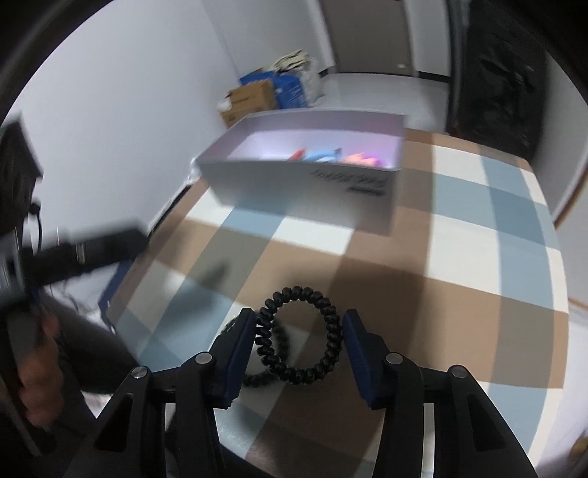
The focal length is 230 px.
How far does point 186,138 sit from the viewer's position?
2.908 ft

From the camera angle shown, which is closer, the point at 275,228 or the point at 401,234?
the point at 401,234

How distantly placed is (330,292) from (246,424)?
0.107 m

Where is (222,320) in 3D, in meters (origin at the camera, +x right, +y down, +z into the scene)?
(-0.058, 0.048, 0.158)

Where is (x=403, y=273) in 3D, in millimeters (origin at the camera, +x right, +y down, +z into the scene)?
(72, 12, 146)

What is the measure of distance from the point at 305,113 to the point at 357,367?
0.224m

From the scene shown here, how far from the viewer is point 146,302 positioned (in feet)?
0.608

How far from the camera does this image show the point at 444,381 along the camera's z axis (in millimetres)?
60

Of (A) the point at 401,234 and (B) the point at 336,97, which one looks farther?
(B) the point at 336,97

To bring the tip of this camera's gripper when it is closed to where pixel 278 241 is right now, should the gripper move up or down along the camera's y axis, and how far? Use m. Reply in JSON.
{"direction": "up", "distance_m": 0.048}

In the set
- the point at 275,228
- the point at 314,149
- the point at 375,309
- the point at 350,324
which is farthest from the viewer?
the point at 314,149

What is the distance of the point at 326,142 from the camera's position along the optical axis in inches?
8.63

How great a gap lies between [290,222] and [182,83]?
1.094m

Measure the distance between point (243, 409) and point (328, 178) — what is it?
0.529 ft

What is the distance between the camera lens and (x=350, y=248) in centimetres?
16.8

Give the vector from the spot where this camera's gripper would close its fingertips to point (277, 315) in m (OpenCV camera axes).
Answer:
(-0.016, 0.004, 0.021)

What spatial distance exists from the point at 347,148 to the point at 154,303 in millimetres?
248

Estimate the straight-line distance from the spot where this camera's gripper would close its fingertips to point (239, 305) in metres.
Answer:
0.057

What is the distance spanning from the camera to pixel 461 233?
149mm

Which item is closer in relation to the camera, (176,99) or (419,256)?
(419,256)

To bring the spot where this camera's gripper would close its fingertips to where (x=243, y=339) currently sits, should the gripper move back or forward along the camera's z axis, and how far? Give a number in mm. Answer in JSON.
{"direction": "back", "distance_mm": 42}

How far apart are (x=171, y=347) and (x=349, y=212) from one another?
178 millimetres

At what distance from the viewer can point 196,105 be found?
33.61 inches

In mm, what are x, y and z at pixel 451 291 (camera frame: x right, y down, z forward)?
(103, 24, 128)

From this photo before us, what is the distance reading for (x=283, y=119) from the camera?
0.215m

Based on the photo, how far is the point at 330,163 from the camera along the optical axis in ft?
0.434

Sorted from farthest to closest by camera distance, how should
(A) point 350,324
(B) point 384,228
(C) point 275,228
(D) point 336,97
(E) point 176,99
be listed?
(D) point 336,97 > (E) point 176,99 > (C) point 275,228 > (B) point 384,228 > (A) point 350,324
